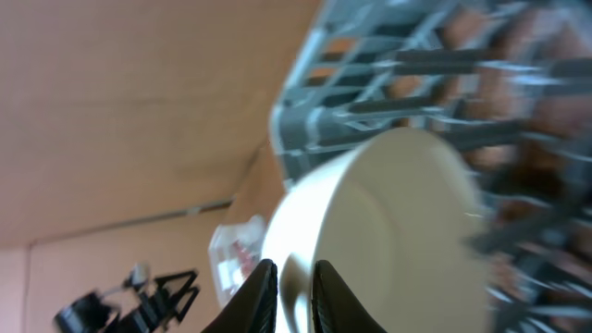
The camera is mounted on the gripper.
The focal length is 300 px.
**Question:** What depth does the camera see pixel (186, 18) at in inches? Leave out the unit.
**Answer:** 12.2

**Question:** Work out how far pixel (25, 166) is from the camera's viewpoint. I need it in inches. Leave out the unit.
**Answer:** 17.9

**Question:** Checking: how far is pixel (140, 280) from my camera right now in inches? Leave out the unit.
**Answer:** 23.4

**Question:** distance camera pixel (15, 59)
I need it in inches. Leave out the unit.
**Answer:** 11.5

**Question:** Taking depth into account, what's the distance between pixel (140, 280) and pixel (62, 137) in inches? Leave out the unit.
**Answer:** 12.7

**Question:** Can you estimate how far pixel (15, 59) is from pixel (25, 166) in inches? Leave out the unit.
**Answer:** 9.3

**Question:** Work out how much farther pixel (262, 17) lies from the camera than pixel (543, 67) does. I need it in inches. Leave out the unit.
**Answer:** 7.1

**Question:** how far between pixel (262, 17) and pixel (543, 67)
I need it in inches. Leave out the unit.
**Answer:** 10.8

